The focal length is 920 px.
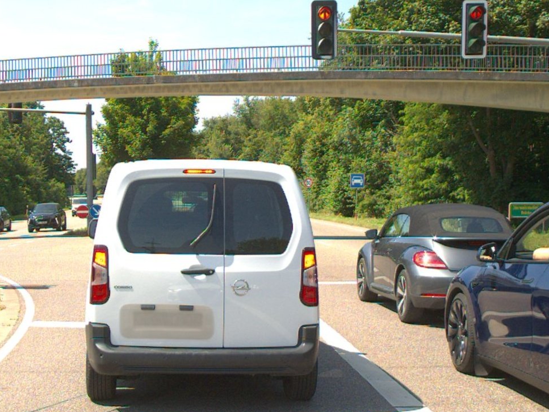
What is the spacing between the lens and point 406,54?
3990 centimetres

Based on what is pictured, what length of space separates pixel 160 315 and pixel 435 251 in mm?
5880

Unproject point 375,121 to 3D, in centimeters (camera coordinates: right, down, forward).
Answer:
(645, -513, 5927)

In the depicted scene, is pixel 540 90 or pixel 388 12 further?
pixel 388 12

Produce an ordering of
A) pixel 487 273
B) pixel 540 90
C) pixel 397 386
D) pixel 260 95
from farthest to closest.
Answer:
pixel 260 95, pixel 540 90, pixel 487 273, pixel 397 386

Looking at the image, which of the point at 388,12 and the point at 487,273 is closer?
the point at 487,273

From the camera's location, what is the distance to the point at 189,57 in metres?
36.8

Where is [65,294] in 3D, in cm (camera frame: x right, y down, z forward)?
(-343, 138, 1485)

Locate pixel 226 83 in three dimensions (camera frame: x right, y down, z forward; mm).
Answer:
(-1989, -4767, 37428)

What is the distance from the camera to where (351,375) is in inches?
326

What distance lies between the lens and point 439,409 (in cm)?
700

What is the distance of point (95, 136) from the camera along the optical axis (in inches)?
1933

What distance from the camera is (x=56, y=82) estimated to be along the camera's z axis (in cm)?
3792

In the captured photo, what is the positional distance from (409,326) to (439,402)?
4361 mm

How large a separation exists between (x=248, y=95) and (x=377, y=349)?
29199 millimetres

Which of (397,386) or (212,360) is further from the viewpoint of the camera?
(397,386)

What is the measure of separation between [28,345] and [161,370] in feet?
11.9

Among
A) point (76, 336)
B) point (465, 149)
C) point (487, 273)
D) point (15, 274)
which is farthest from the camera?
point (465, 149)

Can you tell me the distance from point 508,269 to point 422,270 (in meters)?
3.94

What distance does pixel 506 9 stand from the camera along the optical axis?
3780cm

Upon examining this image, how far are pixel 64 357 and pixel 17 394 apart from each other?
179cm

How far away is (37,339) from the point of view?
9.91m

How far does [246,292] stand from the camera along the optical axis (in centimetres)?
659
